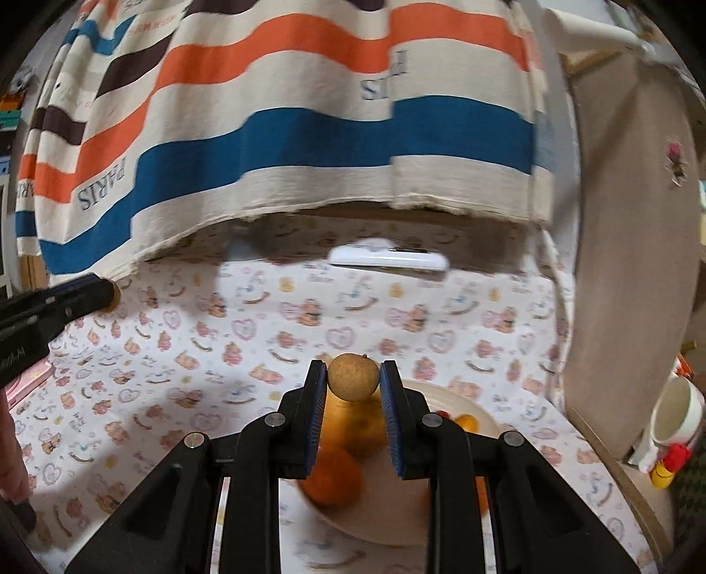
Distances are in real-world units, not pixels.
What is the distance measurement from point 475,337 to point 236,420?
305 mm

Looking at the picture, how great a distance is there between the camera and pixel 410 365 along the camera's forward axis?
1.118 ft

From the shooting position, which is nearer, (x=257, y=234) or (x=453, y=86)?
(x=453, y=86)

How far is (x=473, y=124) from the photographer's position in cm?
20.0

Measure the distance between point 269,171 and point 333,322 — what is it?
0.626 feet

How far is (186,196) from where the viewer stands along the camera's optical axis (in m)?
0.241

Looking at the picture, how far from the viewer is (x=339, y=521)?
0.138 m

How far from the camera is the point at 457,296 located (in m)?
0.315

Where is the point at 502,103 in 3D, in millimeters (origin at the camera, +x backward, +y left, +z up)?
(-187, -149, 193)

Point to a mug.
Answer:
(675,417)

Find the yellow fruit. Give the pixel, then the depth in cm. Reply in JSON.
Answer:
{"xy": [353, 426], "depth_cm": 18.3}

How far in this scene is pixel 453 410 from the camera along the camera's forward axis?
0.838 feet

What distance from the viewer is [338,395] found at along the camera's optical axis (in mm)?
120

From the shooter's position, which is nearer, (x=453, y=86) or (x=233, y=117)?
(x=453, y=86)

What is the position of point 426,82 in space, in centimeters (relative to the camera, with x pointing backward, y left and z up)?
(-19.7, -7.2, 21.2)

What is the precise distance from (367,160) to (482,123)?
16.0cm

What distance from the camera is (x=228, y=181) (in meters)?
0.268

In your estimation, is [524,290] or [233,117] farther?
[524,290]

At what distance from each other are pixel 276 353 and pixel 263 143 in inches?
10.11

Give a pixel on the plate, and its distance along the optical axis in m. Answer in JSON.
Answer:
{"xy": [441, 395], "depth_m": 0.271}
